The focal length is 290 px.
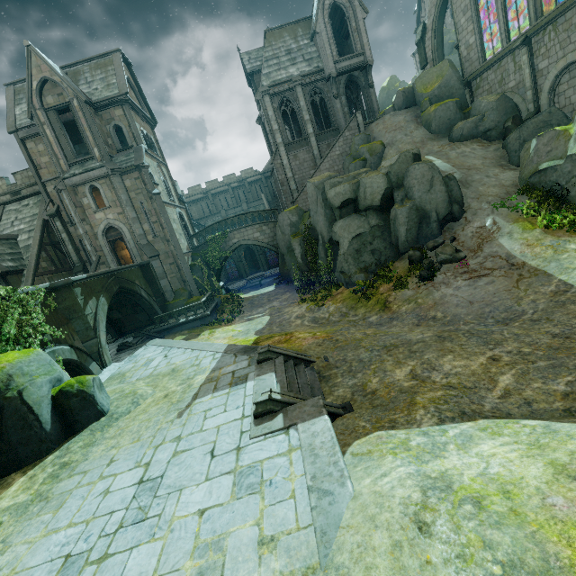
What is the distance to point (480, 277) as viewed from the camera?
1280 cm

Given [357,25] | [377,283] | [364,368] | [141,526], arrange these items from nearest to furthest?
[141,526]
[364,368]
[377,283]
[357,25]

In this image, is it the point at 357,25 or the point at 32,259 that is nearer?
the point at 32,259

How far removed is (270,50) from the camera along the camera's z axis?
2930cm

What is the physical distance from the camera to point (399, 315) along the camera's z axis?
13789 millimetres

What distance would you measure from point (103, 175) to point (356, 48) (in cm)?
2598

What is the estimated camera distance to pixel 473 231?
1487 cm

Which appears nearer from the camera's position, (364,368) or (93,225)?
(364,368)

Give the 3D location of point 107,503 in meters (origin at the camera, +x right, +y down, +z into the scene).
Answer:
(-3.68, 4.40, 5.88)

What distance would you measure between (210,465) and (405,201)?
16208 millimetres

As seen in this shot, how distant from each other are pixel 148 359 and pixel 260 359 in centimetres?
776

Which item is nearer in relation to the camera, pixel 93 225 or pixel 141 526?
pixel 141 526

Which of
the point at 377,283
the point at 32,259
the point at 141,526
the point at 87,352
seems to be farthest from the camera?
the point at 32,259

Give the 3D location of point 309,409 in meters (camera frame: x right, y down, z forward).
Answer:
(0.49, 2.83, 6.68)

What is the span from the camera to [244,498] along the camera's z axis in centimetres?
498

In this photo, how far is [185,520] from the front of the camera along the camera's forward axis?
492cm

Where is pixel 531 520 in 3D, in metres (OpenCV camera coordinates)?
(2.74, 2.62, 3.24)

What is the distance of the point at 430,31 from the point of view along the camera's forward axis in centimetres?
2547

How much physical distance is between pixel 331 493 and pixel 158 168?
3004 centimetres

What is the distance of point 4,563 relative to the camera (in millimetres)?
5238

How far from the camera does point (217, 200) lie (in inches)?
1882

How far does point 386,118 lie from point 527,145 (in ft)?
43.6

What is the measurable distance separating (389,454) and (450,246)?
1243 cm
